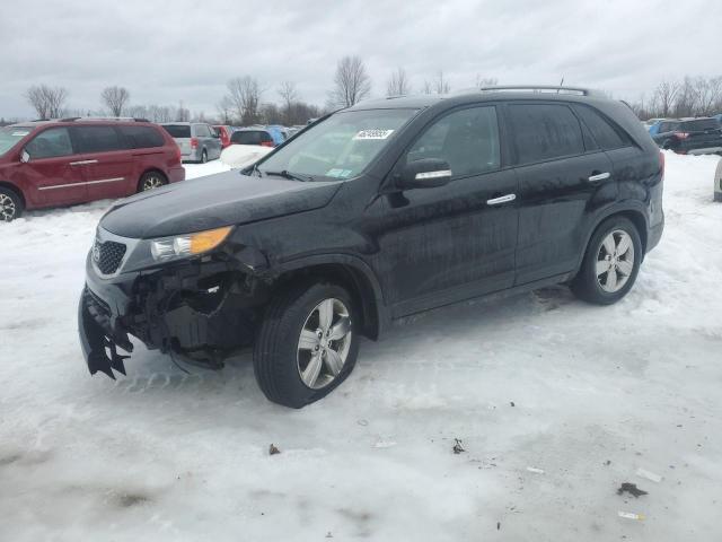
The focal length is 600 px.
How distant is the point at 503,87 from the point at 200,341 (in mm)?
2980

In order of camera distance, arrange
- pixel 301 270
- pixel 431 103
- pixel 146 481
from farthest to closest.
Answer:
1. pixel 431 103
2. pixel 301 270
3. pixel 146 481

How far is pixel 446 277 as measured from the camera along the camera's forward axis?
3848 millimetres

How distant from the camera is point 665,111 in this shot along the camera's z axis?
59875 millimetres

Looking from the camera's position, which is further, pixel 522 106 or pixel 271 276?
pixel 522 106

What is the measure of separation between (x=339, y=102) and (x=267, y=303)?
56.3 m

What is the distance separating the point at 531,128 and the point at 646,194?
1.35 meters

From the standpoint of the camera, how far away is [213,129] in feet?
81.7

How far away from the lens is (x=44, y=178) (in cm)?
972

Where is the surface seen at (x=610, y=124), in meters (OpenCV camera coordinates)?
(2.05, -1.20, 4.92)

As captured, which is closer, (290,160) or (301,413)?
(301,413)

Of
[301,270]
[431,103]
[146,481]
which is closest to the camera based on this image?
[146,481]

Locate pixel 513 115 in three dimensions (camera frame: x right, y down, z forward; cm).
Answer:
(109, -111, 430)

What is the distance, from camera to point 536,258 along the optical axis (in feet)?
14.3

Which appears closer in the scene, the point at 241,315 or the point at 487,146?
the point at 241,315

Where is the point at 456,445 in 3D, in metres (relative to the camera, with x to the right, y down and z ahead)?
(0.48, 0.88, 3.03)

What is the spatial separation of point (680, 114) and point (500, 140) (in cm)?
6151

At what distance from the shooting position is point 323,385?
11.5 ft

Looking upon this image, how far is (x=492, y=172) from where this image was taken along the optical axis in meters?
4.05

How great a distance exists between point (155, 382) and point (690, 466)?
3023 mm

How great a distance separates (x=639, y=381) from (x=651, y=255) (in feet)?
9.48

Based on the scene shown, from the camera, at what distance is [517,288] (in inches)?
170

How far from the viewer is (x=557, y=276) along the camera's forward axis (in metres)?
4.58
